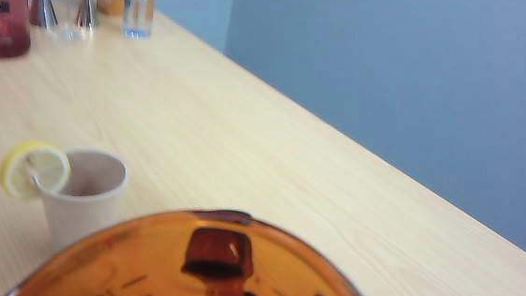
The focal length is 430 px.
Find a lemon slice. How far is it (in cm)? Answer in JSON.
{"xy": [34, 164], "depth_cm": 36.2}
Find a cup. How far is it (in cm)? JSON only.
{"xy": [83, 208], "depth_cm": 35.8}
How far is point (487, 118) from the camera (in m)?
1.486
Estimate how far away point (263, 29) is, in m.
2.472
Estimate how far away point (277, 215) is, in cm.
52.9
